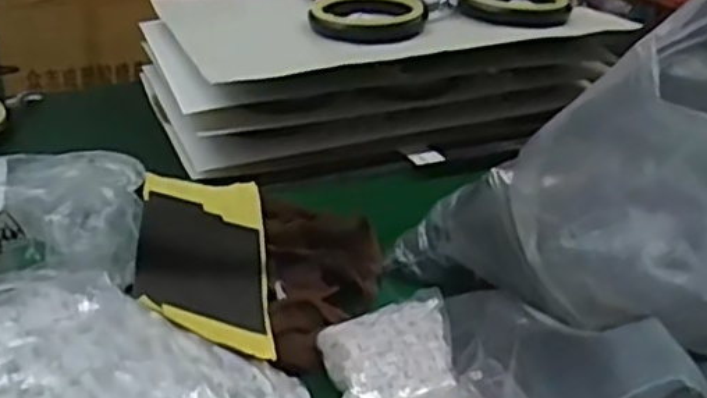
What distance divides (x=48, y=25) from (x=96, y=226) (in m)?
2.098

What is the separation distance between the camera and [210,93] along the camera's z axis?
790 mm

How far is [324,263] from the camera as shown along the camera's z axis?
65.1 centimetres

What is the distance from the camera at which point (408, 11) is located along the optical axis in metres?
0.934

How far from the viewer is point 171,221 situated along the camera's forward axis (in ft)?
2.043

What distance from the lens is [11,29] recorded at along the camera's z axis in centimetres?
245.4

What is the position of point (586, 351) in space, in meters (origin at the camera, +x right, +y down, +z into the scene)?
(0.143, 0.093, 0.500)

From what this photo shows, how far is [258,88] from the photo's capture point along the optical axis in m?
0.823

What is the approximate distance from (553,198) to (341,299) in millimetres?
195

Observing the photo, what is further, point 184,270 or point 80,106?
point 80,106

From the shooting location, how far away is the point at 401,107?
0.889 m

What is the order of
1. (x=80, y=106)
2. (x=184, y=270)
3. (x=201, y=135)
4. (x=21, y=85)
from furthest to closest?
(x=21, y=85), (x=80, y=106), (x=201, y=135), (x=184, y=270)

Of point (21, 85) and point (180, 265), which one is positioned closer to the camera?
point (180, 265)

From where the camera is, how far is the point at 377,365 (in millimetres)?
547

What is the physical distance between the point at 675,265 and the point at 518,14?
523 mm

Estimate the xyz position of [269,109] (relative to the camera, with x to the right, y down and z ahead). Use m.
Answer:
(-0.087, -0.092, 0.841)

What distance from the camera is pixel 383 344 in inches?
21.88

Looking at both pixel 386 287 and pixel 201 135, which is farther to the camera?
pixel 201 135

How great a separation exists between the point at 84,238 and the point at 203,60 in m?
0.303

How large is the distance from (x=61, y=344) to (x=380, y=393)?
20.3cm

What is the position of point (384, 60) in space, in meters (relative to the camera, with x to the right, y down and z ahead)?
(0.034, -0.149, 0.883)

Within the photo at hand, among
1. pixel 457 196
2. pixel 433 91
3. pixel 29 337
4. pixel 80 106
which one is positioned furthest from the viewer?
pixel 80 106

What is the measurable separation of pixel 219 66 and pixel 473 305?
0.378 m
